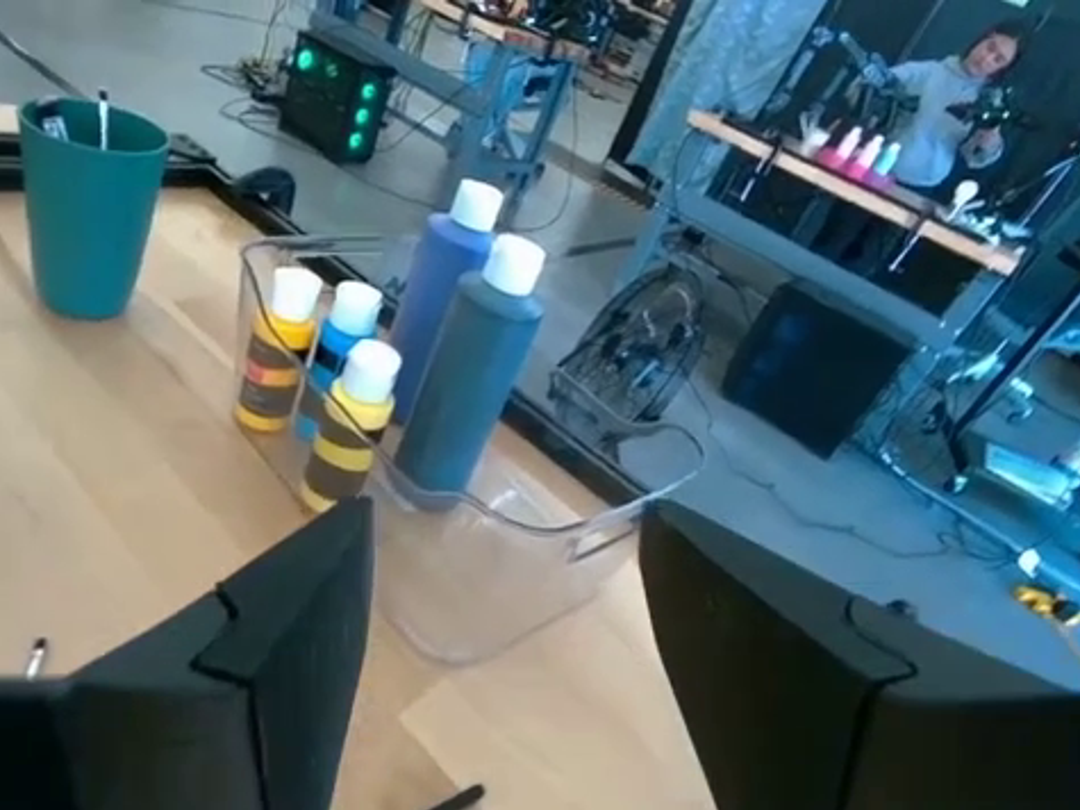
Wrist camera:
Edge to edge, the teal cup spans 7.4 centimeters.
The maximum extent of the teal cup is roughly 14.1 centimeters.
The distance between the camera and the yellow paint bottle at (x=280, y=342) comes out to 38.8 centimeters.
